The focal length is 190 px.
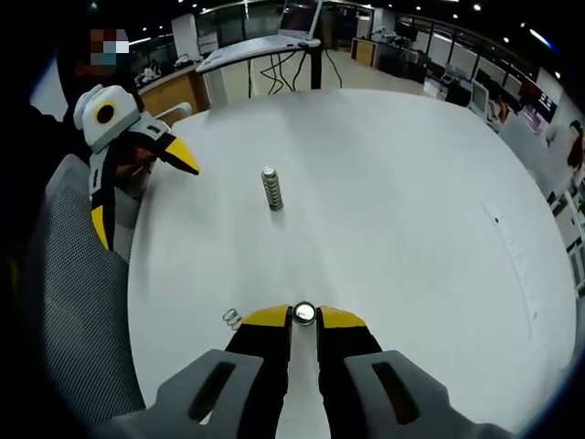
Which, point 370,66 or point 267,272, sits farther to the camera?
point 370,66

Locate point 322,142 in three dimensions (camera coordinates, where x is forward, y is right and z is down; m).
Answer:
(0.294, 0.037, -0.131)

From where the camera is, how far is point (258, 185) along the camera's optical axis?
24.7 centimetres

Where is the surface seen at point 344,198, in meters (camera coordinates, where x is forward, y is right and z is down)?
(0.232, 0.055, -0.031)

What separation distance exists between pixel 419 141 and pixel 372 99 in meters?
0.20

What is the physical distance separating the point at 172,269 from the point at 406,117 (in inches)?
21.22

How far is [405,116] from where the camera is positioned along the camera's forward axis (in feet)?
1.20

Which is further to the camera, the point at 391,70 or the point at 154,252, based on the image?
the point at 391,70

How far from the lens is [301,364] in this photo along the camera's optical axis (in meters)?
0.14

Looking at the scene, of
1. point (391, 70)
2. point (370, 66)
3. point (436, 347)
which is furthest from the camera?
point (370, 66)

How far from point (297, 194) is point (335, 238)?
7.3 centimetres

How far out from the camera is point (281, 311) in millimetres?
104

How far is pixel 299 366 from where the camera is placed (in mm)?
136

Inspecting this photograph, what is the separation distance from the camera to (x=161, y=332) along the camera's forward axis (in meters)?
0.14

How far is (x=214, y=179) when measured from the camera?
0.26 m

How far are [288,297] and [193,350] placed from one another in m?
0.12

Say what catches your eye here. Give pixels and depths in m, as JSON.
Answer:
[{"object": "loose spring", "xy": [230, 316], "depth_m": 0.160}]

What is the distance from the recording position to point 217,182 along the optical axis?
0.25m
